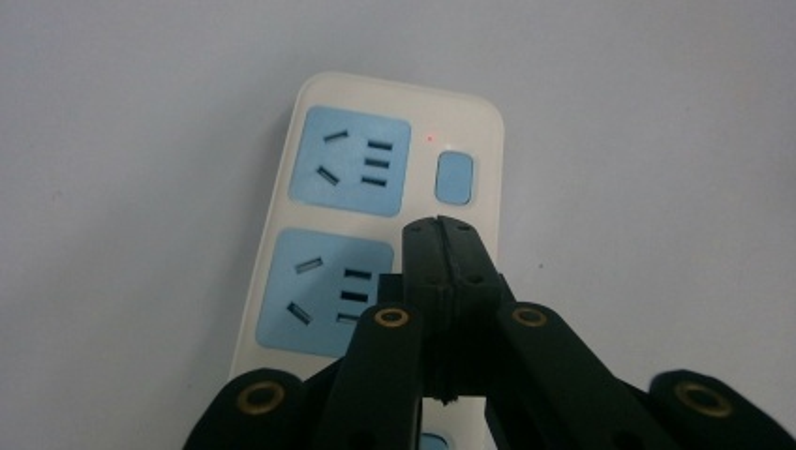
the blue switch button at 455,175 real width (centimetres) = 1
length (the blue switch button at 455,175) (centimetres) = 2
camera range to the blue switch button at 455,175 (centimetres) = 13
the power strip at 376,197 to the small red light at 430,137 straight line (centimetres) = 3
